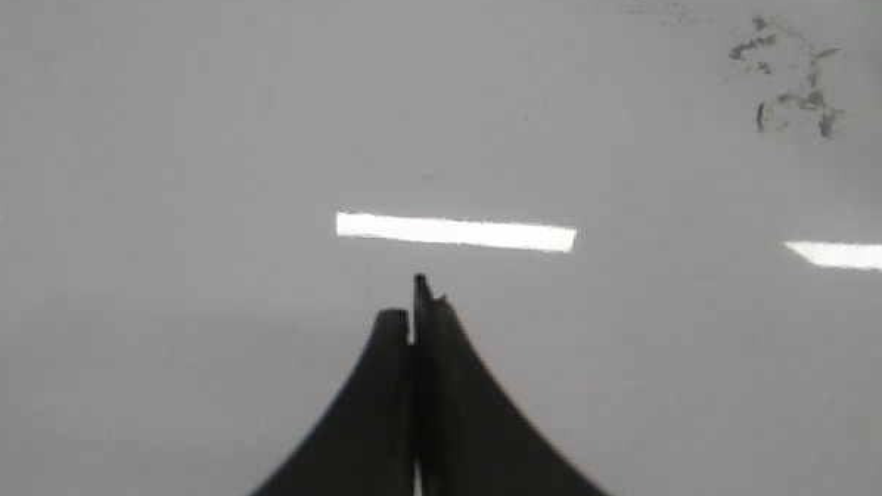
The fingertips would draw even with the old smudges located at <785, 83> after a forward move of twenty-four centimetres.
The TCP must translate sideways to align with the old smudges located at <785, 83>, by eighteen centimetres right.
